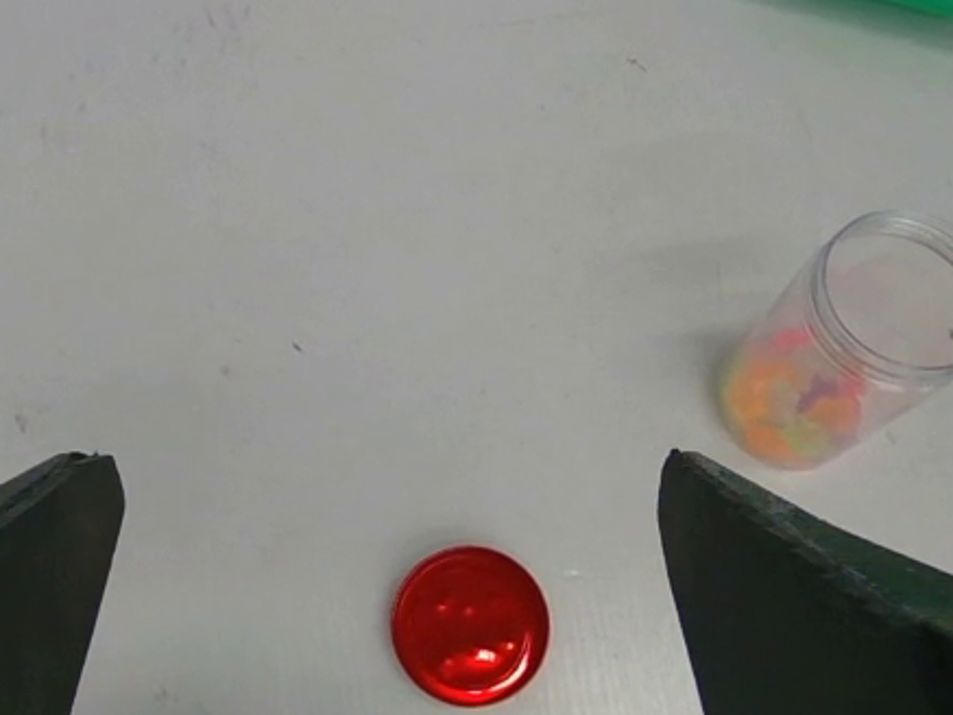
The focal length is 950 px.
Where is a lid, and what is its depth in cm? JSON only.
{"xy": [469, 622], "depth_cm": 38.7}
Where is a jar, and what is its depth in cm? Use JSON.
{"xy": [862, 338], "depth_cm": 31.5}
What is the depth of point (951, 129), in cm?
47.4
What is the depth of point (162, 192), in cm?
47.9
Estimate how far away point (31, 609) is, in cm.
11.6
